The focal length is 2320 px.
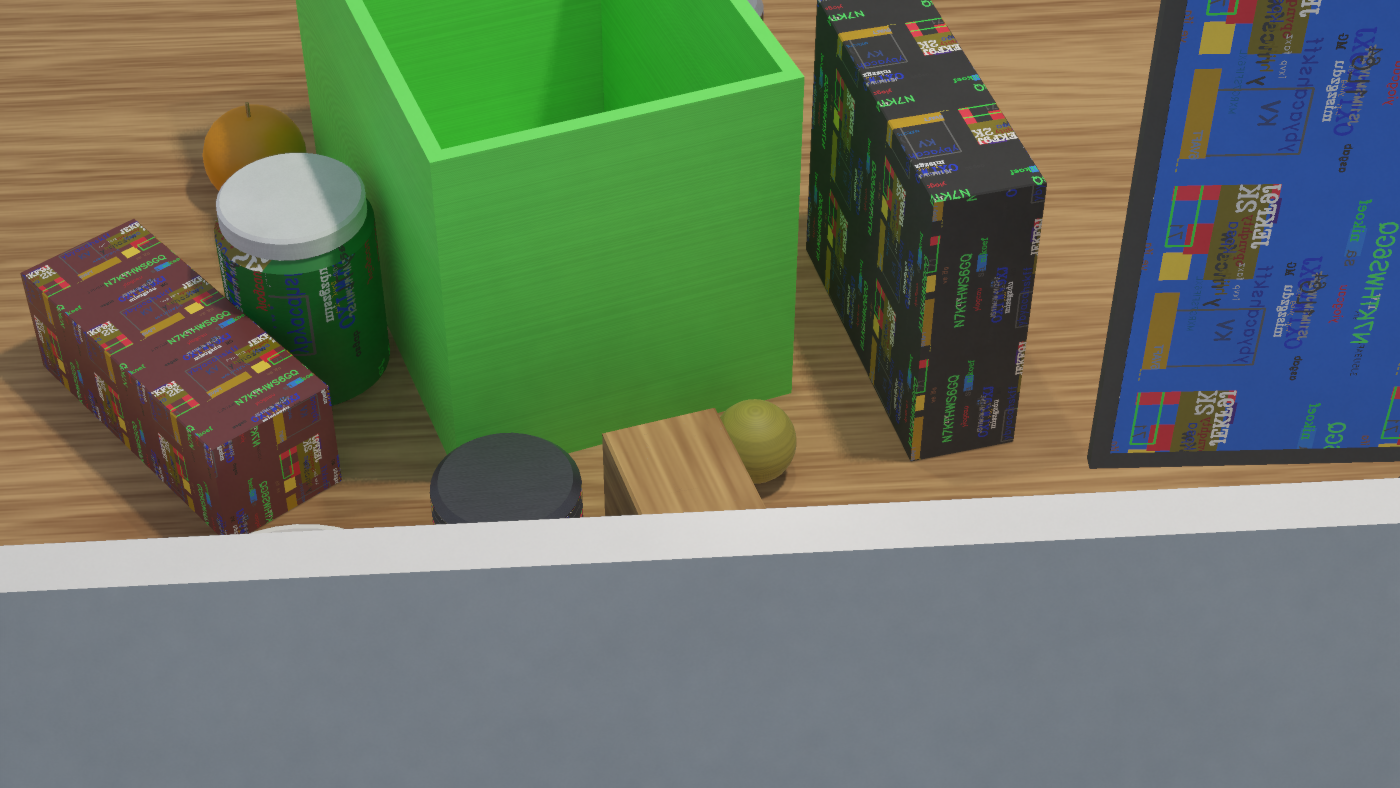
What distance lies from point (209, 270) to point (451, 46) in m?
0.205

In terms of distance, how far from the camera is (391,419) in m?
1.321

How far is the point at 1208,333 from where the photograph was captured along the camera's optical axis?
43.11 inches

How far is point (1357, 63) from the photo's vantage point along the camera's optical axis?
99.3 cm

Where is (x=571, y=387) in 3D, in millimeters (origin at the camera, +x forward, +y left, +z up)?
(1269, 70, 4)

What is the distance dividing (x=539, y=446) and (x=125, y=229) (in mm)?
335

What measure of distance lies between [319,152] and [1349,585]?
0.867 metres

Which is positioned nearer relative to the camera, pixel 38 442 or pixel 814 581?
pixel 814 581

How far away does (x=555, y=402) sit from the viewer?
1271 millimetres

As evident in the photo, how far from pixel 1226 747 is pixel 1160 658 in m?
0.058

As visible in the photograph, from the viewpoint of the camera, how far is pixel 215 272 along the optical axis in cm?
141.7

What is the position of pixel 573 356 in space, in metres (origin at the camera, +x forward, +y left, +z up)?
(1.254, 0.068, 0.020)

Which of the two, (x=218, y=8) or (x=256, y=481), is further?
(x=218, y=8)

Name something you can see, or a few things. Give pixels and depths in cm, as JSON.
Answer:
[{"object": "jar", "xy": [307, 265], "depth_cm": 125.3}, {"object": "ball", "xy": [761, 438], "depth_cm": 125.2}]

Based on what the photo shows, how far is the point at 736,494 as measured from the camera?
1.162 metres

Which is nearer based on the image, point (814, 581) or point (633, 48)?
point (814, 581)

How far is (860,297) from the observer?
1335mm

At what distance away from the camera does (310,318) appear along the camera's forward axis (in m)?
1.275
